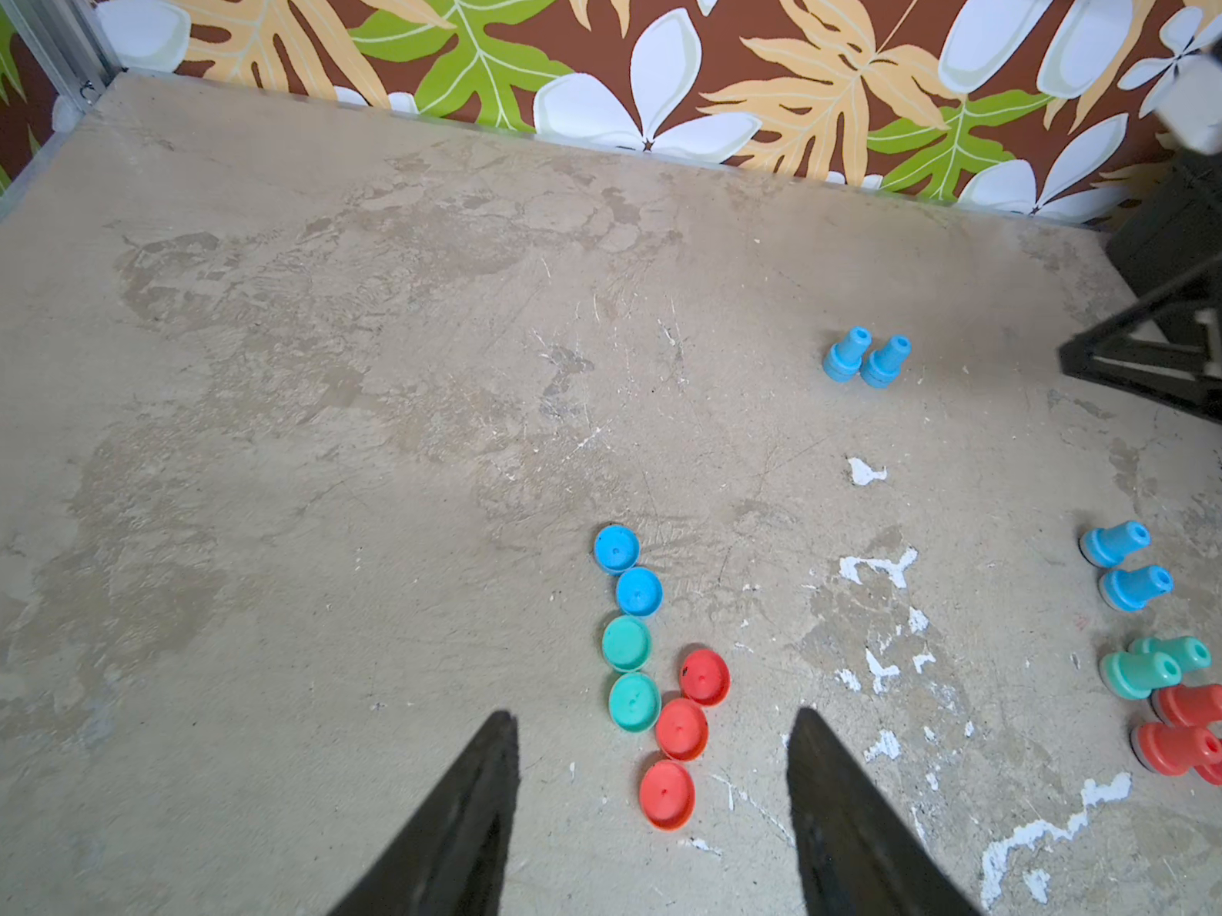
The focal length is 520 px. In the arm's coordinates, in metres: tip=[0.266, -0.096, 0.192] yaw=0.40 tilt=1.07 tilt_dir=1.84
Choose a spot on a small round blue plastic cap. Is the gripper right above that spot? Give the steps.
Small round blue plastic cap: pixel (616, 545)
Going straight down, the gripper lands at: (572, 785)
Offset right in the image ≈ 0.015 m
Offset up in the image ≈ 0.112 m
Image right, in the arm's axes = (cos(yaw), sin(yaw)) = (cos(0.40), sin(0.40)) = (0.921, 0.389)
Image up, in the arm's axes = (-sin(yaw), cos(yaw)) = (-0.389, 0.921)
Move = offset right · image right + offset up · image up = 0.015 · (0.921, 0.389) + 0.112 · (-0.389, 0.921) = (-0.030, 0.109) m
Goal = tip + move = (0.266, -0.096) + (-0.030, 0.109) = (0.236, 0.013) m
Length of the move = √((-0.030)² + 0.109²) = 0.113 m
Lined up (within 0.02 m)? 0.113 ≥ 0.02, so no
